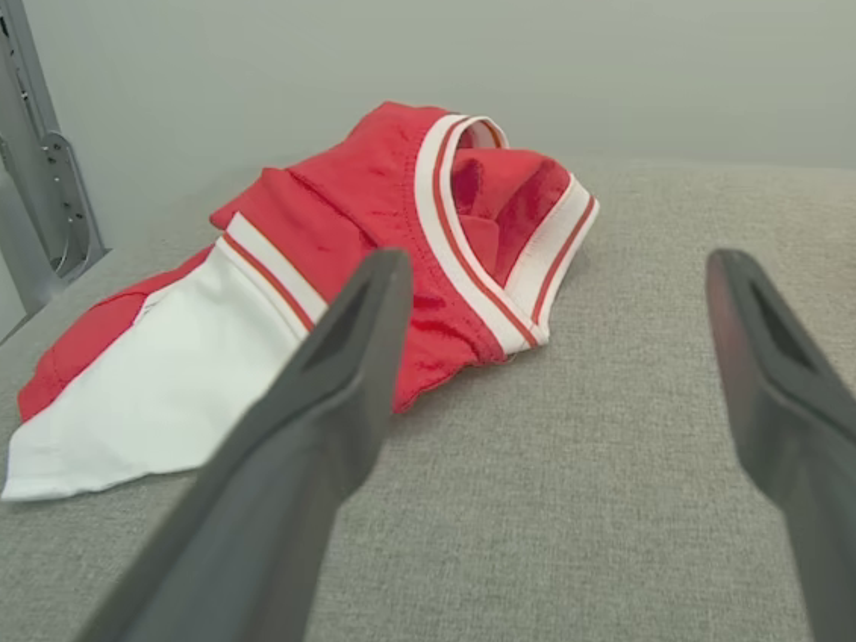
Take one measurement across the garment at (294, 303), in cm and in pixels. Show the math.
Real size: about 24.6 cm
Opposite edges: (12, 437), (568, 174)
Size in pixels = sqrt((568 - 12)^2 + (437 - 174)^2) = 615 px
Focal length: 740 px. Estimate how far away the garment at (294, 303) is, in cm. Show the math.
Depth = focal length * real size / size in pixels = 740 * 24.6 / 615 = 29.6 cm
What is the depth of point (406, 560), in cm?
23.8
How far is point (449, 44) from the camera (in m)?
0.794
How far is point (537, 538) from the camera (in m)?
0.245
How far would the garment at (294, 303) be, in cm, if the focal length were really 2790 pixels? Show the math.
Depth = focal length * real size / size in pixels = 2790 * 24.6 / 615 = 111.6 cm
